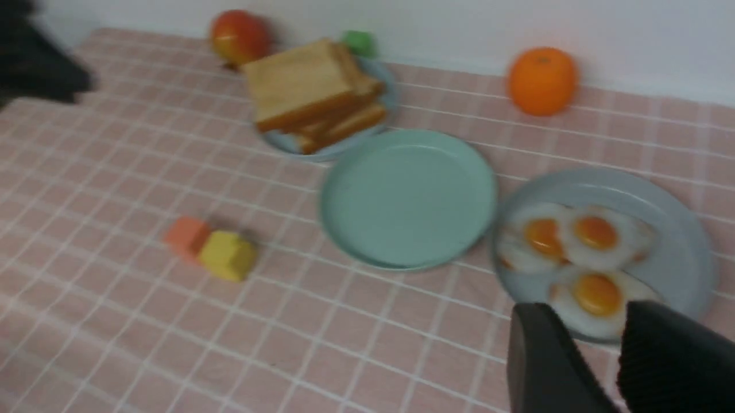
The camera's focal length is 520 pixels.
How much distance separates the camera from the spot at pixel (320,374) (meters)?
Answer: 0.465 meters from the camera.
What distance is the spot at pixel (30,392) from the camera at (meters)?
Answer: Depth: 0.509 meters.
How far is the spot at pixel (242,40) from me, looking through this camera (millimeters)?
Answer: The spot at pixel (242,40) sits about 722 millimeters away.
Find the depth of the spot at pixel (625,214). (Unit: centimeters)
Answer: Depth: 50.5 centimeters.
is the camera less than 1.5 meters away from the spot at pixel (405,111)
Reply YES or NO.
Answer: YES
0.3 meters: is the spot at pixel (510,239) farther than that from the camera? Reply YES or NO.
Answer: YES
